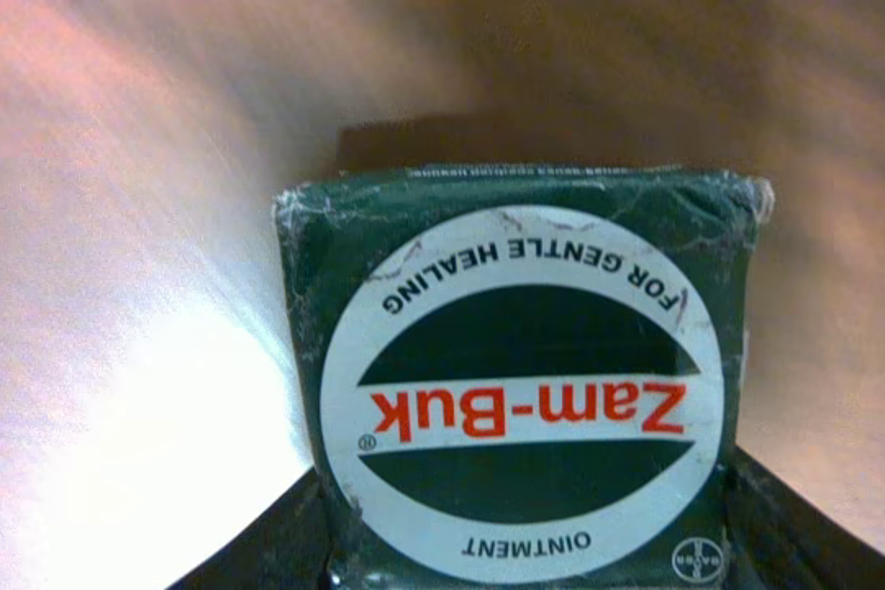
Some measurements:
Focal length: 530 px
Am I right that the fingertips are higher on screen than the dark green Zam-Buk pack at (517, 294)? no
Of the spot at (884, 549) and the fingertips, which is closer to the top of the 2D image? the fingertips
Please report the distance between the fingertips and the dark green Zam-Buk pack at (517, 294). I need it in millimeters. 44 mm
